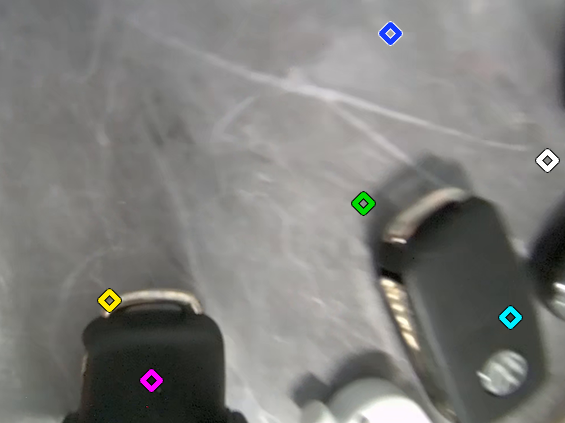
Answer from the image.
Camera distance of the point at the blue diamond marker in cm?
11.0

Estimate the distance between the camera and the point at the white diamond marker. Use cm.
14.4

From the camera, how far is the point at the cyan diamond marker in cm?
12.8

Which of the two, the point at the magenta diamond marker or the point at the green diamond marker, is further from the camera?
point at the green diamond marker

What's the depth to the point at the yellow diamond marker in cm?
8.8

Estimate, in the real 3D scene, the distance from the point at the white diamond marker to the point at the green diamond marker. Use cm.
6.2

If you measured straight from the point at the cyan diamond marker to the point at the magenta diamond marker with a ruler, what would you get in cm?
9.9

